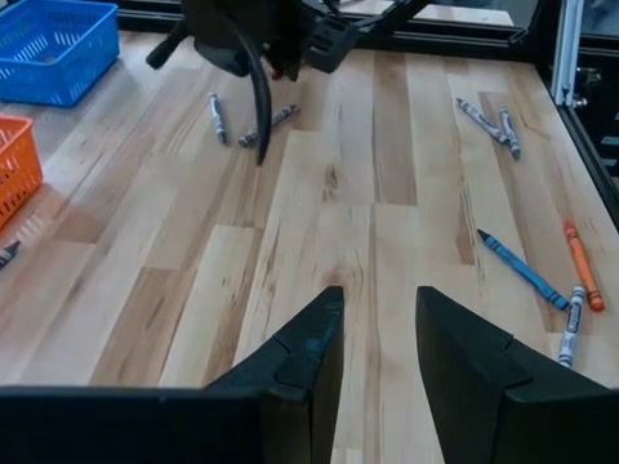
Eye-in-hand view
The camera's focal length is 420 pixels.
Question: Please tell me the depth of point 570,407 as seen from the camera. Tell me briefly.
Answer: Seen from the camera, point 570,407 lies at a depth of 1.7 in.

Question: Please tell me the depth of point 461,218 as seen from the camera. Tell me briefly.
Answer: Seen from the camera, point 461,218 lies at a depth of 14.5 in.

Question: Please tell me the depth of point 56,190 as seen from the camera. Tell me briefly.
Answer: Seen from the camera, point 56,190 lies at a depth of 15.6 in.

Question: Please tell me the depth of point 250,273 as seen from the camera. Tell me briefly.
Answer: Seen from the camera, point 250,273 lies at a depth of 13.0 in.

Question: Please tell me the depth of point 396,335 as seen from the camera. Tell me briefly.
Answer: Seen from the camera, point 396,335 lies at a depth of 11.5 in.

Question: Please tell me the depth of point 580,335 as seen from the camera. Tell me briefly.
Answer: Seen from the camera, point 580,335 lies at a depth of 11.3 in.

